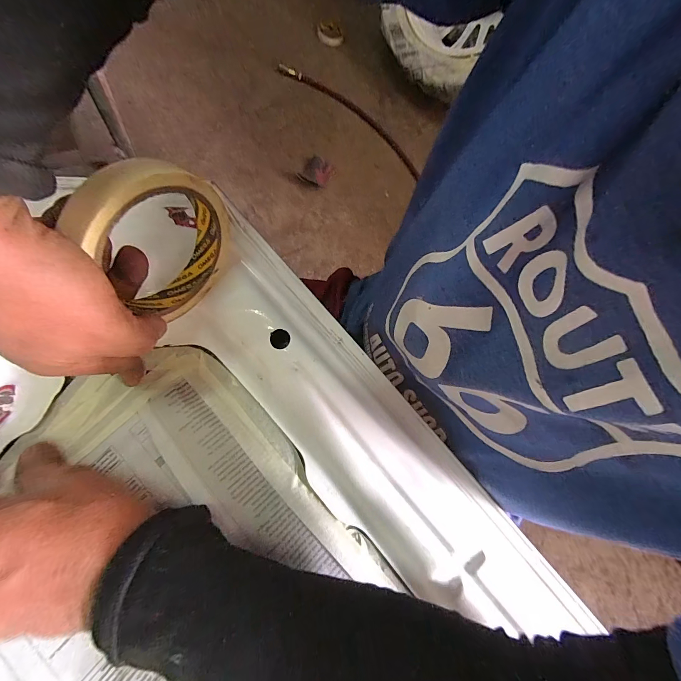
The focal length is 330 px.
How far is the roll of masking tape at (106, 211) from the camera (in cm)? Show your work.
Edges: (99, 170), (209, 290)
Real size ≈ 9.7 cm
Apparent size = √((209 − 99)² + (290 − 170)²) = 163 px
Depth = focal length × real size / apparent size = 330 × 9.7 / 163 = 19.6 cm
